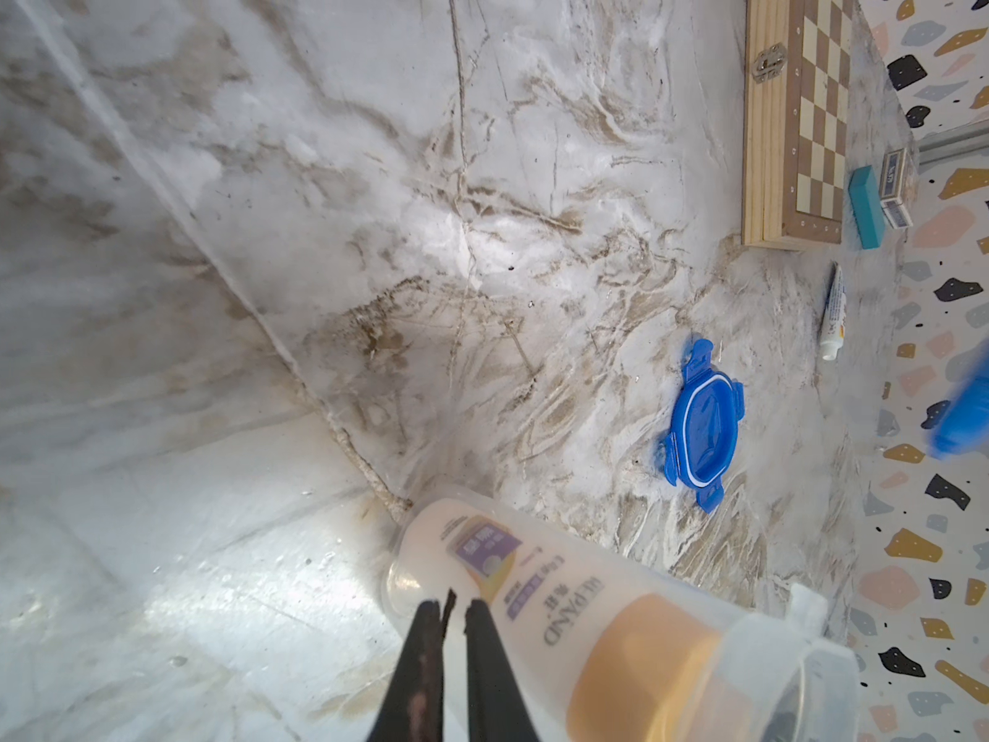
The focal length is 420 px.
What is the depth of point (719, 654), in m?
0.090
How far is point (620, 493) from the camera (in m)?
0.274
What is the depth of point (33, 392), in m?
0.119
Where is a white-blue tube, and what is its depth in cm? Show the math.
Location: (834, 309)
Opposite edges: (830, 361), (836, 264)
Apparent size = √((836 - 830)² + (361 - 264)²) = 97 px
True size ≈ 10.4 cm
Distance = focal length · true size / apparent size = 420 · 10.4 / 97 = 45.0 cm
